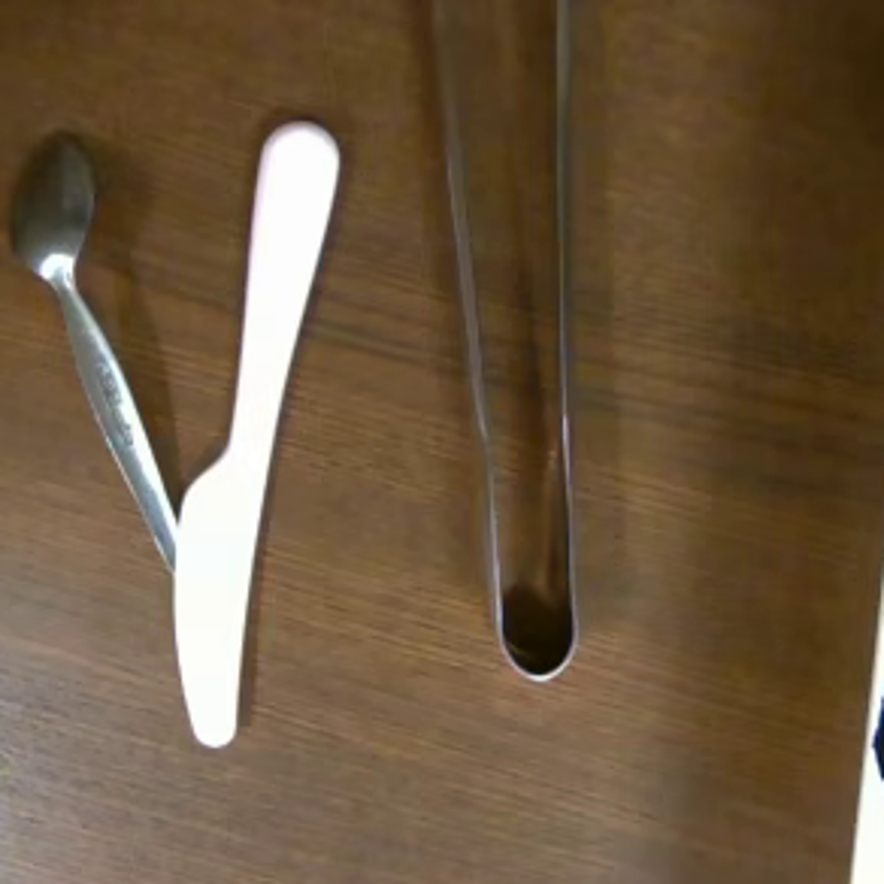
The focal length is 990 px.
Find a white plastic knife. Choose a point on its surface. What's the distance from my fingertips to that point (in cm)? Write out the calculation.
Where the fingertips would meet: pixel (413, 702), depth ≈ 9.5 cm
White plastic knife: pixel (222, 504), depth ≈ 27.7 cm
Ahead = object depth - fingertip depth = 27.7 - 9.5 = 18.2 cm
Right of the fingertips ≈ -5.6 cm
Down from the fingertips ≈ 0.8 cm
Straight-line distance = √(ahead² + right² + down²) = √(18.2² + (-5.6)² + 0.8²) = 19.1 cm
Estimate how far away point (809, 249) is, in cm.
26.9
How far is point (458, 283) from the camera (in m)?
0.276
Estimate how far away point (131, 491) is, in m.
0.280
